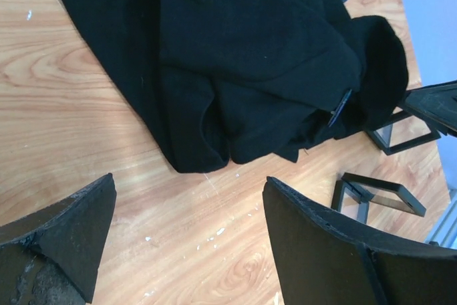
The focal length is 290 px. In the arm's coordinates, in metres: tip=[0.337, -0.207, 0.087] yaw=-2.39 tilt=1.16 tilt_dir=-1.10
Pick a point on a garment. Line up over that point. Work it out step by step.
Garment: pixel (250, 65)
Going straight down, the gripper lands at: (132, 187)
Gap right in the picture ≈ 0.059 m
Gap up in the picture ≈ 0.087 m
Picture right, in the arm's axes = (cos(yaw), sin(yaw)) = (cos(-2.39), sin(-2.39)) = (-0.731, -0.683)
Picture up, in the arm's axes = (-sin(yaw), cos(yaw)) = (0.683, -0.731)
Move = gap right × picture right + gap up × picture up = 0.059 × (-0.731, -0.683) + 0.087 × (0.683, -0.731) = (0.016, -0.104) m
Goal = tip + move = (0.337, -0.207) + (0.016, -0.104) = (0.353, -0.311) m
Length of the move = √(0.016² + (-0.104)²) = 0.105 m
Lined up before moving (within 0.02 m)? 0.105 ≥ 0.02, so no
